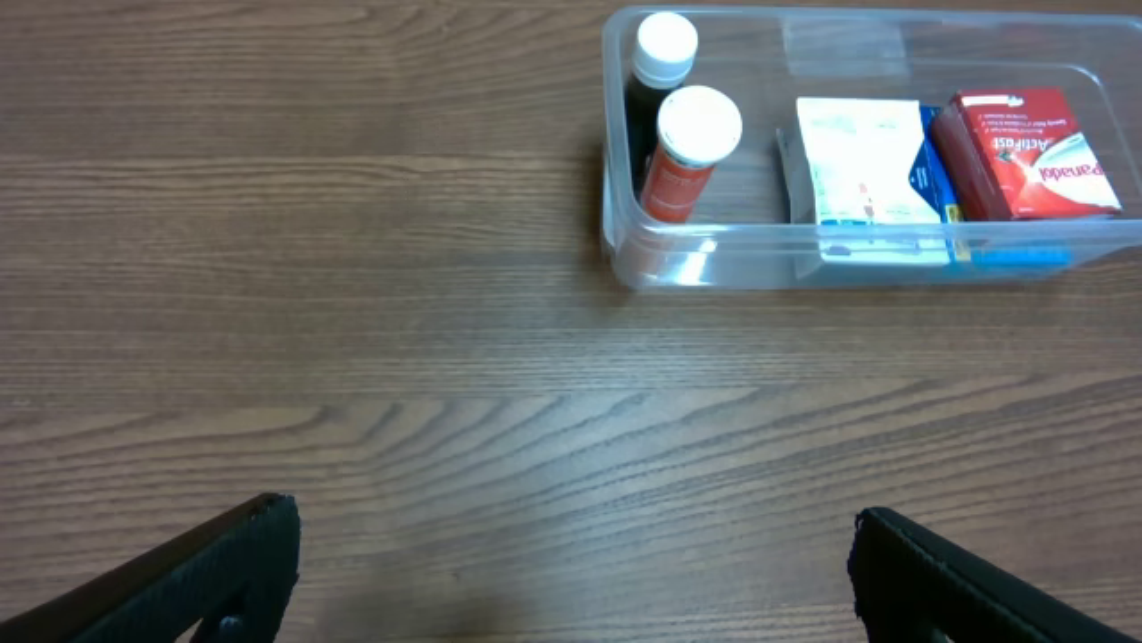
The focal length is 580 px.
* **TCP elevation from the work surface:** 0.228 m
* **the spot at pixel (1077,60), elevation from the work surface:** 0.081 m
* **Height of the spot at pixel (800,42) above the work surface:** 0.082 m
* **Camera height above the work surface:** 0.328 m
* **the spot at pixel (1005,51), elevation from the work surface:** 0.082 m
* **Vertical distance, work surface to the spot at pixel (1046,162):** 0.067 m
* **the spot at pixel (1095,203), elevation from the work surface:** 0.067 m
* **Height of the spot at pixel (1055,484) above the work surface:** 0.000 m
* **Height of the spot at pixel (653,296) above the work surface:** 0.000 m
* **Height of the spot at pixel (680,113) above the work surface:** 0.137 m
